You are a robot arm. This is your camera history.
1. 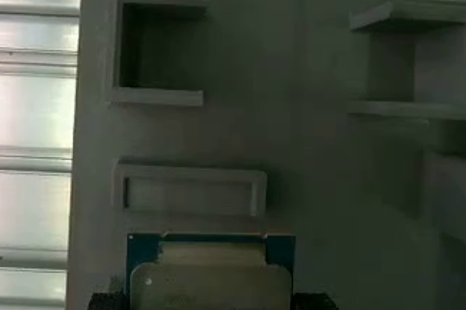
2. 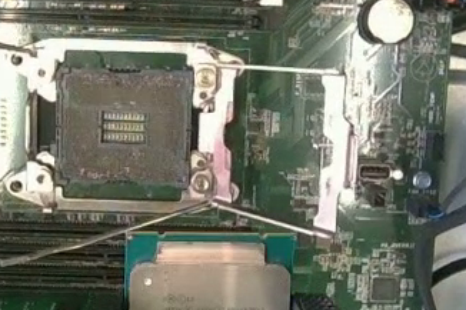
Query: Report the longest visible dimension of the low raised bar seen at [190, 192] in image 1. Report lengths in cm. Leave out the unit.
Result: 5.7
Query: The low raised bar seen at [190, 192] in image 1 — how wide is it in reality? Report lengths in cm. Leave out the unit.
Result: 1.8
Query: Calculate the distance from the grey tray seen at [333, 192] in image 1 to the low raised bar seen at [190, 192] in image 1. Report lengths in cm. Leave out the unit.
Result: 5.9
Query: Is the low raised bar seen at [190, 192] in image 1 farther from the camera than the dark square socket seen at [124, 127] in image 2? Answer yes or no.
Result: No
